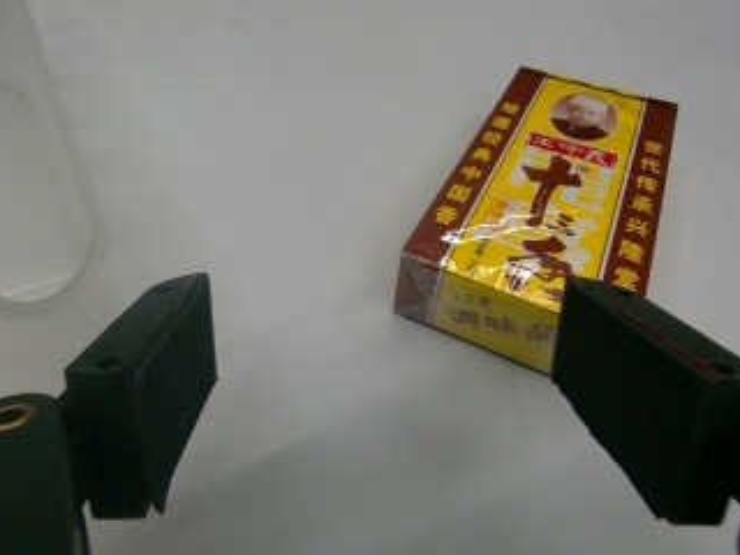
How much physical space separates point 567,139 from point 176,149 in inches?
5.67

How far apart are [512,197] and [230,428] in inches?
3.94

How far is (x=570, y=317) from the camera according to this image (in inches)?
3.73

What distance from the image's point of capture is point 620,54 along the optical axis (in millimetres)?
269

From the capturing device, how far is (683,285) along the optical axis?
6.40 inches

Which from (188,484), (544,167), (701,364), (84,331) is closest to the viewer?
(701,364)

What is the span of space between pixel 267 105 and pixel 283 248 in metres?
0.090

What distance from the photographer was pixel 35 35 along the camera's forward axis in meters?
0.238

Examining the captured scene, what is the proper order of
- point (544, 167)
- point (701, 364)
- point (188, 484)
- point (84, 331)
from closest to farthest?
1. point (701, 364)
2. point (188, 484)
3. point (84, 331)
4. point (544, 167)

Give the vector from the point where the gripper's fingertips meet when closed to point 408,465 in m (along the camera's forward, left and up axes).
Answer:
(0.005, -0.007, -0.037)

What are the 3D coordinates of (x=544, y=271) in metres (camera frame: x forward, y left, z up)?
(0.130, -0.044, 0.001)

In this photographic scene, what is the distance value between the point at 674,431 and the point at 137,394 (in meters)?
0.073

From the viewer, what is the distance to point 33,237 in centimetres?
15.7

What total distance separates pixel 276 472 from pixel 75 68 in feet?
0.736

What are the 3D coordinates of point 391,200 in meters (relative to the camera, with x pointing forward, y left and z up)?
(0.182, -0.008, 0.028)

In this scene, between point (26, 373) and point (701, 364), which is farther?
point (26, 373)

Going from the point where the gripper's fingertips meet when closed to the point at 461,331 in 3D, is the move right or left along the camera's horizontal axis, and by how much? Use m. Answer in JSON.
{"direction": "right", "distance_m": 0.023}

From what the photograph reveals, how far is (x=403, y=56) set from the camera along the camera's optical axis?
257 millimetres

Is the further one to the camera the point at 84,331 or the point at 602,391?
the point at 84,331

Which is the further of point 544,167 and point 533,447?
point 544,167

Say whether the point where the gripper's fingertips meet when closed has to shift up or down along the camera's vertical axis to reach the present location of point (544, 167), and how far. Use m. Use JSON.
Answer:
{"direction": "up", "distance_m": 0.041}

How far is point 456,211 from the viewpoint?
0.143 m

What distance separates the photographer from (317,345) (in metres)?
0.139

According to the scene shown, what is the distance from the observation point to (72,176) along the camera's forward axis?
0.180 m

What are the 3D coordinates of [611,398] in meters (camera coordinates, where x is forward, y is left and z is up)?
(0.084, -0.039, -0.020)

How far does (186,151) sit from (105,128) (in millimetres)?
40

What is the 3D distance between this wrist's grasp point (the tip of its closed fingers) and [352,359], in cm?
2.8
